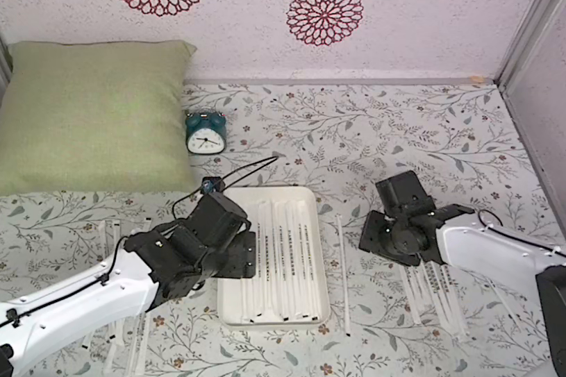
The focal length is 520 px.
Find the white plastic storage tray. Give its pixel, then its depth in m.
(289, 287), 0.914 m
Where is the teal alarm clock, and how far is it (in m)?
(206, 132), 1.069 m
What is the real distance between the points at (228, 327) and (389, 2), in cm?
75.1
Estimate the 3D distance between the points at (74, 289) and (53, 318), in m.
0.038
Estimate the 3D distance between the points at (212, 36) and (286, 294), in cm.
60.1
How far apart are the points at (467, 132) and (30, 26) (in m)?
1.000
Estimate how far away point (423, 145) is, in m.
1.129
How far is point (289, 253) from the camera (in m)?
0.953
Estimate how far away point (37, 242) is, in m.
0.973
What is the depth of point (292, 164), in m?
1.092
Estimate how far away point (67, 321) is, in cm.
48.9
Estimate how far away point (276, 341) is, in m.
0.860
